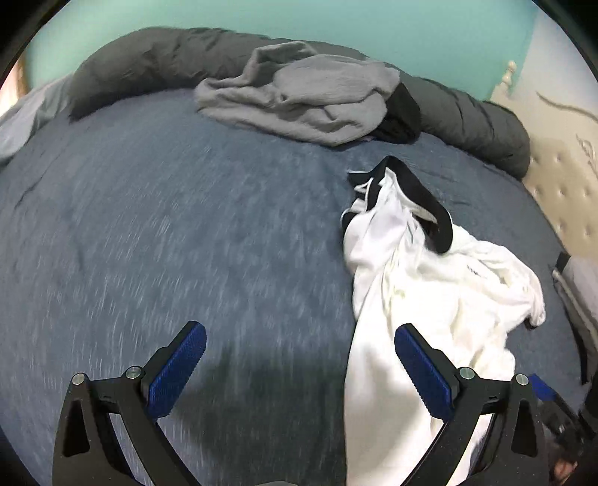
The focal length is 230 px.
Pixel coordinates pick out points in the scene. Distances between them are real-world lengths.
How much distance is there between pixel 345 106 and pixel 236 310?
0.426m

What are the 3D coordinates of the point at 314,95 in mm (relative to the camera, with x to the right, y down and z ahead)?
(29, -297, 358)

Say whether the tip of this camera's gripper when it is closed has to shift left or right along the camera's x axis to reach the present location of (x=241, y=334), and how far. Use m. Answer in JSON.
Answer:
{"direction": "left", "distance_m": 0.045}

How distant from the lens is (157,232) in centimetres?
20.4

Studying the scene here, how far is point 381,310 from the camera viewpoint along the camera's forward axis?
0.605 feet

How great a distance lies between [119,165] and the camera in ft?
0.836

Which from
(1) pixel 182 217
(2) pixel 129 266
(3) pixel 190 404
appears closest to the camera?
(3) pixel 190 404

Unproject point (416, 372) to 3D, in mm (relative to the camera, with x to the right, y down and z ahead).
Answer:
(51, 52, 81)

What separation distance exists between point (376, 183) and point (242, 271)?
6.92 inches

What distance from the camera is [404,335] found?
0.317 ft

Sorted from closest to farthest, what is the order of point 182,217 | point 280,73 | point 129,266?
1. point 129,266
2. point 182,217
3. point 280,73

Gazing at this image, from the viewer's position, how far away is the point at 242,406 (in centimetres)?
13.3

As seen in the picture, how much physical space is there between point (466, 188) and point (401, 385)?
510mm

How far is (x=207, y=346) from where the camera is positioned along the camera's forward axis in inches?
6.09

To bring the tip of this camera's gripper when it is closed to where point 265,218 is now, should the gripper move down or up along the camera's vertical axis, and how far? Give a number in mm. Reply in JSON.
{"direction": "up", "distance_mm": 72}

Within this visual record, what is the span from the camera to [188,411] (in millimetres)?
121

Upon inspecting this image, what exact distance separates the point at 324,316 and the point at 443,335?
0.111 meters

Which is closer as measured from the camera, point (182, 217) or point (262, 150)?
point (182, 217)

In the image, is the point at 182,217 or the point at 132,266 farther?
the point at 182,217

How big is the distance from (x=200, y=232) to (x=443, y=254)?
27.1cm

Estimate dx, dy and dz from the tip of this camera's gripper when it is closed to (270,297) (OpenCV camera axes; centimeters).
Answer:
(-2.4, 0.3, 6.1)

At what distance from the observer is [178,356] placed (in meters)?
0.078

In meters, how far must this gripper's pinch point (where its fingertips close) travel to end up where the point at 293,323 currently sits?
0.056

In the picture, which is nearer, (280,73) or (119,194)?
(119,194)

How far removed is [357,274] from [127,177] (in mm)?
323

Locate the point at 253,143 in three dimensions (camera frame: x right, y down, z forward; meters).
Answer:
(-0.074, -0.177, 0.335)

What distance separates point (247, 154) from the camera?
0.311 m
